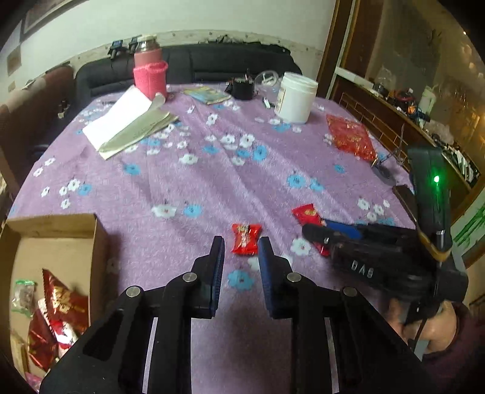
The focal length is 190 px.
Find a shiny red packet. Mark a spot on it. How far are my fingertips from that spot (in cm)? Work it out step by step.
Where the fingertips would meet: pixel (240, 247), depth ≈ 13.1 cm
Shiny red packet: pixel (246, 233), depth ≈ 19.1 cm
Ahead = object depth - fingertip depth = 19.1 - 13.1 = 6.0 cm
Right of the fingertips ≈ 0.7 cm
Down from the fingertips ≈ 0.1 cm
Total distance = √(ahead² + right² + down²) = √(6.0² + 0.7² + 0.1²) = 6.0 cm
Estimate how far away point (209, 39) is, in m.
1.074
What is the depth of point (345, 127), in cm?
40.0
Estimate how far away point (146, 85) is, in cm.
33.7
